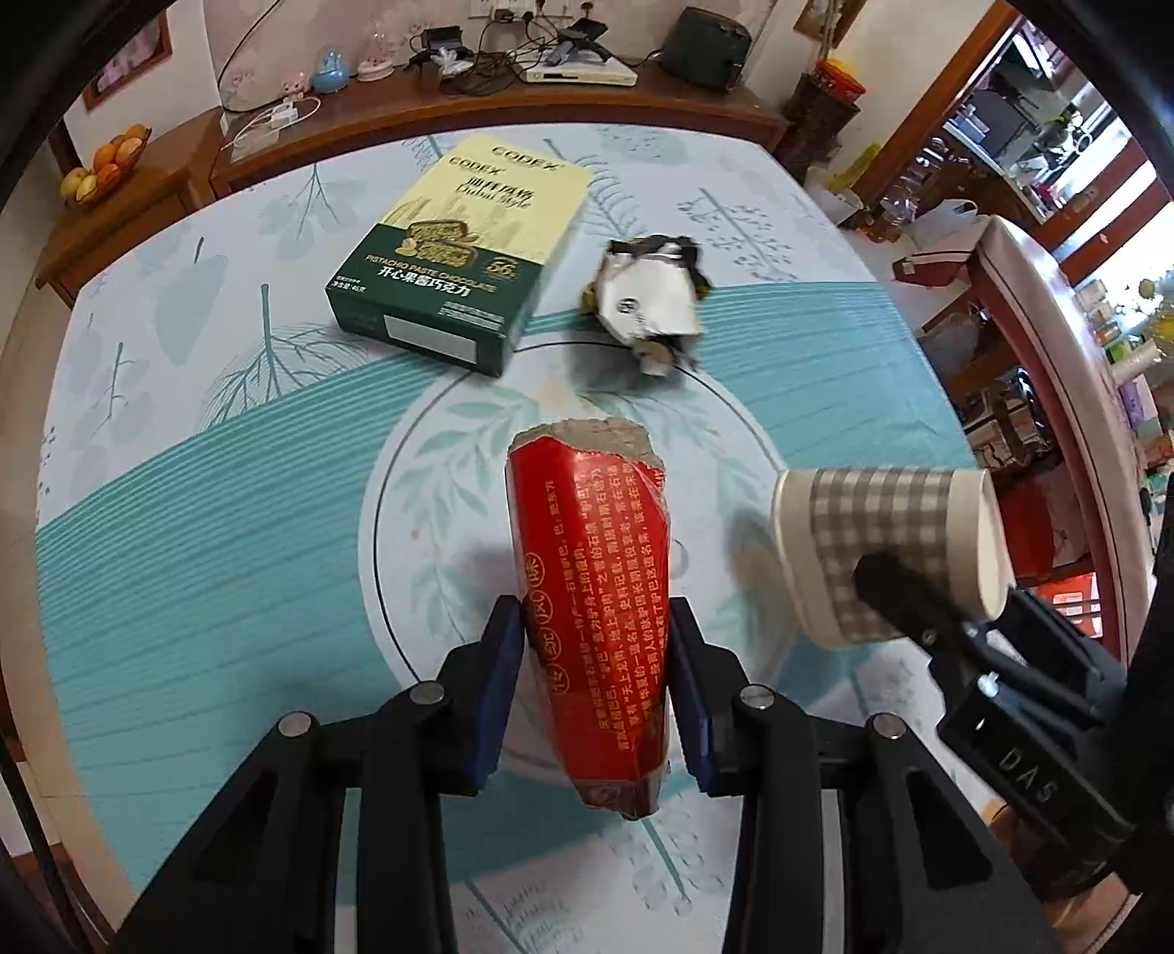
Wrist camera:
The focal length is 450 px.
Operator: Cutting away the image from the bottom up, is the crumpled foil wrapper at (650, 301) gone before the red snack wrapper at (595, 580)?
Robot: no
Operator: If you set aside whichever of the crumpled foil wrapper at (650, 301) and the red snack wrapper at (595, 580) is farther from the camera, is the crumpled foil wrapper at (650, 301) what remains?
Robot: no
